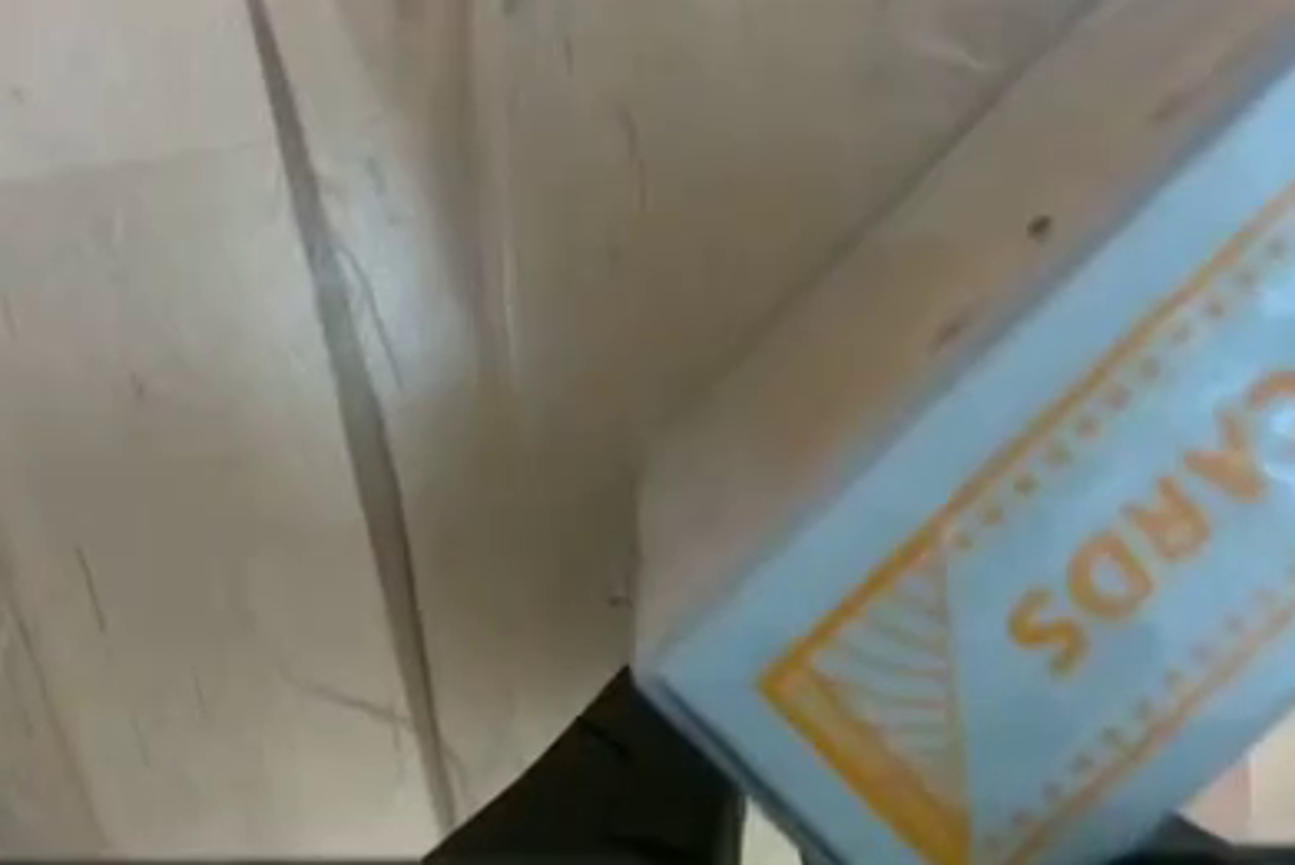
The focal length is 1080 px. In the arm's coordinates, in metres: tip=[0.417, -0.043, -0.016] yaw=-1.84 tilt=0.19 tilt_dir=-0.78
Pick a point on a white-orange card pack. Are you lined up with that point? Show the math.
White-orange card pack: at (988, 647)
Going straight down, the gripper lands at: (781, 637)
Error right in the image ≈ 0.001 m
Error up in the image ≈ 0.019 m
Image right, in the arm's axes = (cos(yaw), sin(yaw)) = (cos(-1.84), sin(-1.84)) = (-0.266, -0.964)
Image up, in the arm's axes = (-sin(yaw), cos(yaw)) = (0.964, -0.266)
Move = error right × image right + error up × image up = 0.001 × (-0.266, -0.964) + 0.019 × (0.964, -0.266) = (0.018, -0.006) m
Goal = tip + move = (0.417, -0.043) + (0.018, -0.006) = (0.435, -0.049) m
Distance to move = √(0.018² + (-0.006)²) = 0.019 m
Lined up (within 0.02 m)? 0.019 < 0.02, so yes
